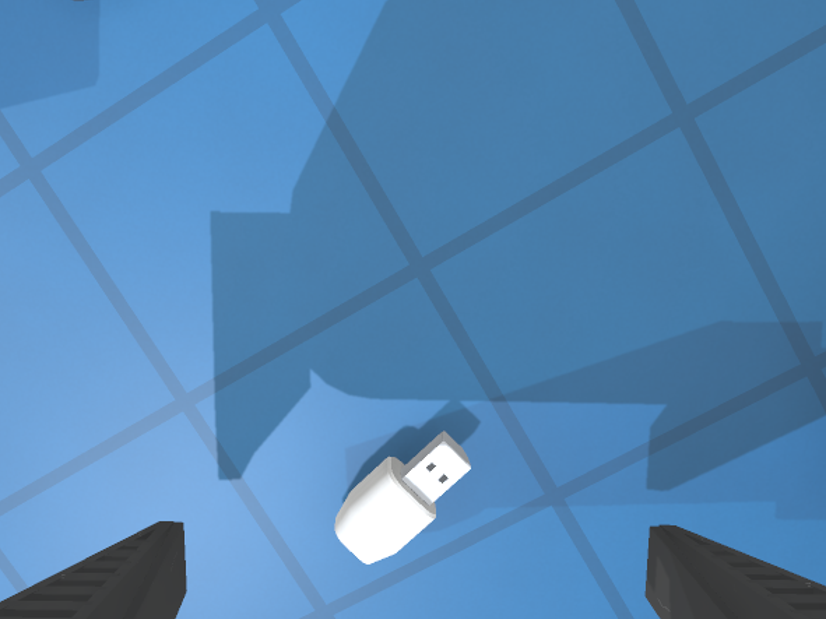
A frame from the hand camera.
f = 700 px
How far in the gripper's pointing direction does pixel 534,207 lie beyond the fingertips? Roughly is fine.
Answer:
0.02 m
How far in the gripper's pointing direction does pixel 470,249 lie beyond the fingertips? Roughly is fine.
Answer:
0.02 m
Should you shift left or right to be lined up with pixel 534,207?
Answer:
Right
